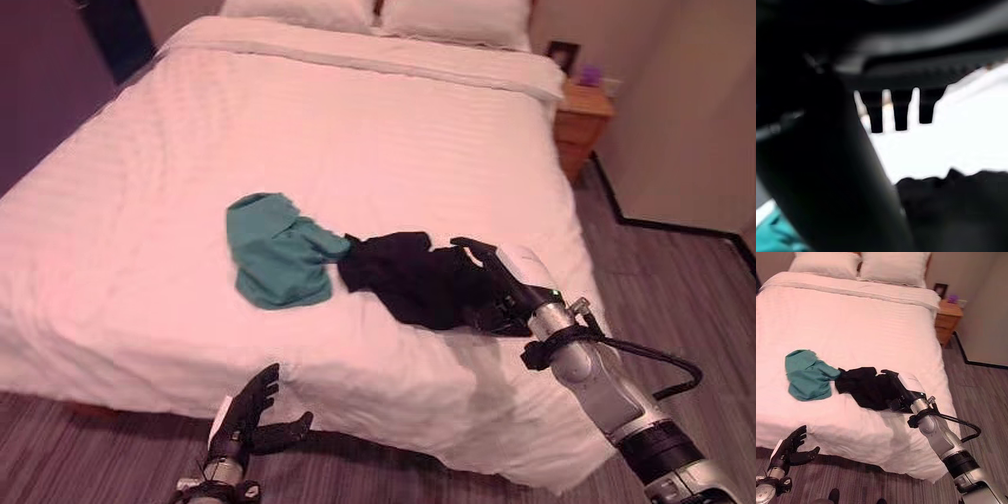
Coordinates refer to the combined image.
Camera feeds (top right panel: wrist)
The distance between the camera and point (x=821, y=56) comes out to 6.2 centimetres.
The distance between the camera and point (x=854, y=108) comes out to 7.8 centimetres.
The distance between the camera and point (x=998, y=29) comes out to 5.7 centimetres.
The distance between the camera and point (x=788, y=221) comes out to 8.4 centimetres.
The distance between the camera and point (x=986, y=215) comes out to 19.9 centimetres.
The distance between the camera and point (x=933, y=186) comes out to 28.2 centimetres.
The camera is separated from point (x=756, y=105) by 7.0 centimetres.
The 3D distance between point (x=756, y=105) and point (x=998, y=29) comes to 7.9 centimetres.
